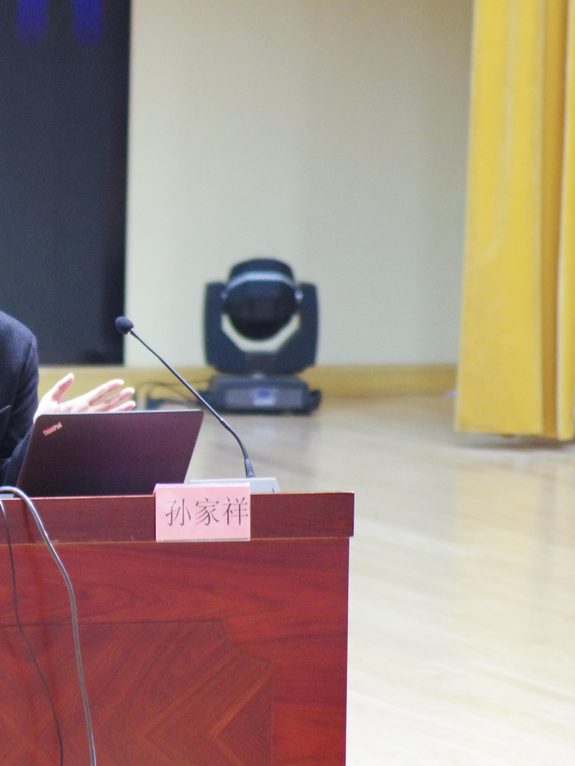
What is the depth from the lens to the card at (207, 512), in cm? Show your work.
Edge pixels: (155, 512), (250, 512)
Real span parallel to the image plane ≈ 17.0 cm
Span in the image = 250 − 155 = 95 px
Focal length ≈ 8170 px
Distance from the camera = focal length × real span / span in the image = 8170 × 17.0 / 95 = 1462.0 cm
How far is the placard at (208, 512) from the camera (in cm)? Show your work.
Edge pixels: (155, 512), (249, 512)
Real span parallel to the image plane ≈ 16.9 cm
Span in the image = 249 − 155 = 94 px
Distance from the camera = focal length × real span / span in the image = 8170 × 16.9 / 94 = 1468.9 cm
